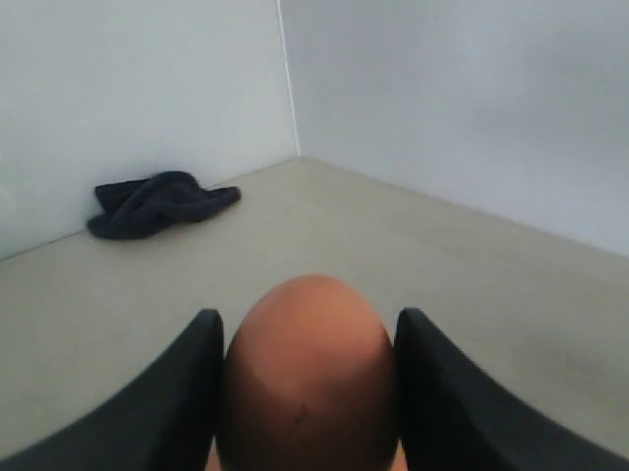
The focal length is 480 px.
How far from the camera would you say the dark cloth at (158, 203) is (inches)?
25.1 inches

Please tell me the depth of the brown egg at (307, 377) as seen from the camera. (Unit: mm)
92 millimeters

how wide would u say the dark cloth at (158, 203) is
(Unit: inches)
3.0 inches

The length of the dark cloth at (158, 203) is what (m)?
0.210 meters

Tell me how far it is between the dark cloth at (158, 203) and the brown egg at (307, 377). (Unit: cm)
58.2 centimeters

